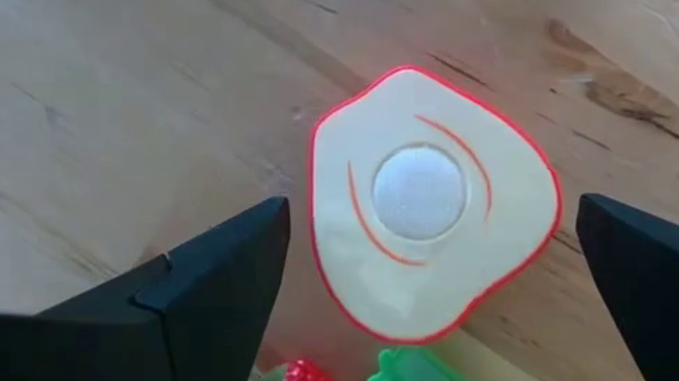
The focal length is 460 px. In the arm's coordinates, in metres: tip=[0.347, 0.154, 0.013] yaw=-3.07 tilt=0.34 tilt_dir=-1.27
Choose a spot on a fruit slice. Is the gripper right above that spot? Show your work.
Fruit slice: pixel (433, 203)
Where the gripper would land: (443, 210)
Gap right in the picture ≈ -0.003 m
Gap up in the picture ≈ 0.003 m
Picture right, in the arm's axes = (cos(yaw), sin(yaw)) = (cos(-3.07), sin(-3.07)) = (-0.997, -0.072)
Picture up, in the arm's axes = (-sin(yaw), cos(yaw)) = (0.072, -0.997)
Move = gap right × picture right + gap up × picture up = -0.003 × (-0.997, -0.072) + 0.003 × (0.072, -0.997) = (0.003, -0.003) m
New position = tip + move = (0.347, 0.154) + (0.003, -0.003) = (0.350, 0.151) m
Length of the move = √(0.003² + (-0.003)²) = 0.004 m
Lined up (within 0.02 m)? 0.004 < 0.02, so yes
